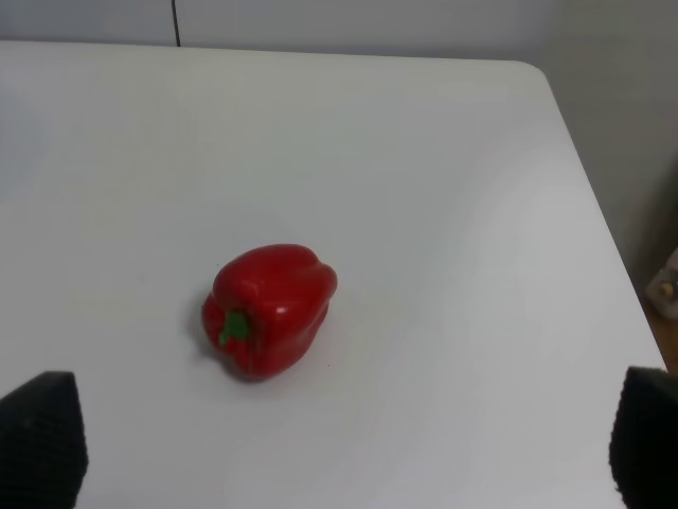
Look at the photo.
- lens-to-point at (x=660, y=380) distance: 0.111 meters.
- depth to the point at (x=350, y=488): 0.370 meters.
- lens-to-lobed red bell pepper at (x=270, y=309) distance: 0.372 meters.
